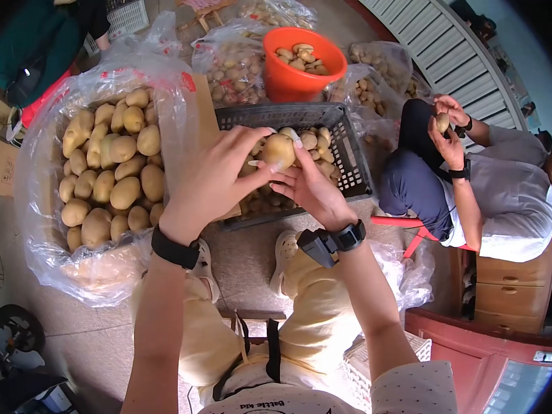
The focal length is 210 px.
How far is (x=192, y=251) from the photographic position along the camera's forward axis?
21.0 cm

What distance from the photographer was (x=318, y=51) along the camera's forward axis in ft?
2.554

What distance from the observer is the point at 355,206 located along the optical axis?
924 mm

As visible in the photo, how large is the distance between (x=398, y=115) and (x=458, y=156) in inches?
33.75

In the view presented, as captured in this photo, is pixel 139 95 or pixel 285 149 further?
pixel 139 95

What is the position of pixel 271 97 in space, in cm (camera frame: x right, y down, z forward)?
(-1.3, -47.1, 82.7)

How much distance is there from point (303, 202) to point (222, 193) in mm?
147

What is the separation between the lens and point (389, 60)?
3.482 feet

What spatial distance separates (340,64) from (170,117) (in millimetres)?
785

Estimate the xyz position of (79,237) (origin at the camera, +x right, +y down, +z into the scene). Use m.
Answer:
(-0.386, 0.054, 0.281)

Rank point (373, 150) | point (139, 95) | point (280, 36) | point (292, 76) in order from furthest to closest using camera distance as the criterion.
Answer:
point (373, 150)
point (280, 36)
point (292, 76)
point (139, 95)

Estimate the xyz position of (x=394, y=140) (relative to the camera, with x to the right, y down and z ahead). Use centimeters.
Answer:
(61.1, -34.9, 93.8)

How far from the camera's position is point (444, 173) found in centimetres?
61.3

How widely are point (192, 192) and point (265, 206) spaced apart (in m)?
0.562

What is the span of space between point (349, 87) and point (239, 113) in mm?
576

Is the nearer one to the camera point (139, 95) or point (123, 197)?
point (123, 197)

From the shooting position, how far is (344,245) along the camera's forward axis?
29.0 cm

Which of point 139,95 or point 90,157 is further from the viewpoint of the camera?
point 139,95

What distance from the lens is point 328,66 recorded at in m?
0.790

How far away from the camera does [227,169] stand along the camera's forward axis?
0.720 ft

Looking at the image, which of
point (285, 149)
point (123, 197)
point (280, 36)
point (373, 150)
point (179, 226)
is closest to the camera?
point (179, 226)

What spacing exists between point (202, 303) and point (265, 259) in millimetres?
450

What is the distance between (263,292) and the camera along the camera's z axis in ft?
2.517
